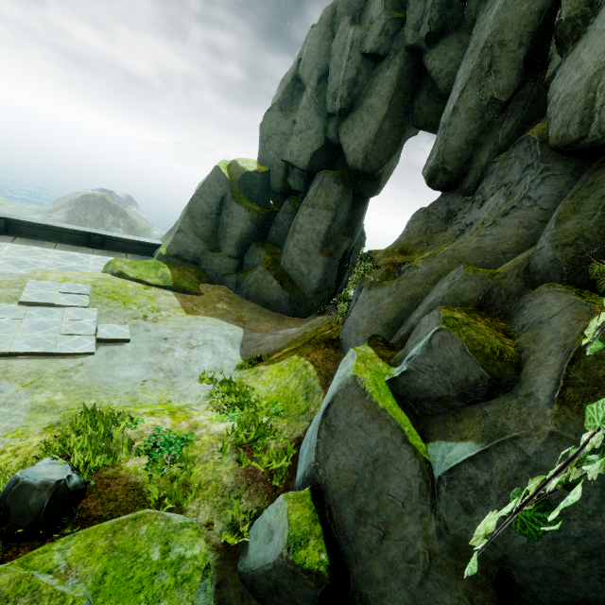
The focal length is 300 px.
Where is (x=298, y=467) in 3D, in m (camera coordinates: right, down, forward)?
(-0.07, 2.80, 5.13)

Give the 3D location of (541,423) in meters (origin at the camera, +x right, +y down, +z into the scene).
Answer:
(2.09, 1.06, 2.65)

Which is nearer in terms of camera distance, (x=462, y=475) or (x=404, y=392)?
(x=462, y=475)

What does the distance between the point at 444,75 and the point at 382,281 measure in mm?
7555

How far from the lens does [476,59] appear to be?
23.5ft

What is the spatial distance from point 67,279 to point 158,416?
318 inches

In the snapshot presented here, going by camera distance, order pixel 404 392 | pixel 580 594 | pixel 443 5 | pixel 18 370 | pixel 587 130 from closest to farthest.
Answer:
1. pixel 580 594
2. pixel 404 392
3. pixel 587 130
4. pixel 18 370
5. pixel 443 5

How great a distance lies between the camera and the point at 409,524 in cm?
321

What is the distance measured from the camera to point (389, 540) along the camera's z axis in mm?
3316

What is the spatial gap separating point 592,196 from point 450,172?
4138mm

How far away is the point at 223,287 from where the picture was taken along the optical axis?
14.9 meters

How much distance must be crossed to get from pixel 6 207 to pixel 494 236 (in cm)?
6367

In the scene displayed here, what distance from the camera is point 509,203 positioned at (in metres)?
5.88

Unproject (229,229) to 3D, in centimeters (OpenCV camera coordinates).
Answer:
(-373, -373, 1541)

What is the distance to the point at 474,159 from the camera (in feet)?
25.2

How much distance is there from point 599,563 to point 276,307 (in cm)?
1227

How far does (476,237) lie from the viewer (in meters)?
6.04

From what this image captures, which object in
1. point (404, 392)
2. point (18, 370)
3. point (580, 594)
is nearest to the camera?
point (580, 594)

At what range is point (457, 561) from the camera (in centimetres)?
291

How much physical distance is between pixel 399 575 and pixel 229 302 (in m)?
11.4

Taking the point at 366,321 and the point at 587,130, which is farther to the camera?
the point at 366,321

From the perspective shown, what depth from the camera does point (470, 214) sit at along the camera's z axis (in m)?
7.46

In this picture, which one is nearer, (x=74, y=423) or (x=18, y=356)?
(x=74, y=423)
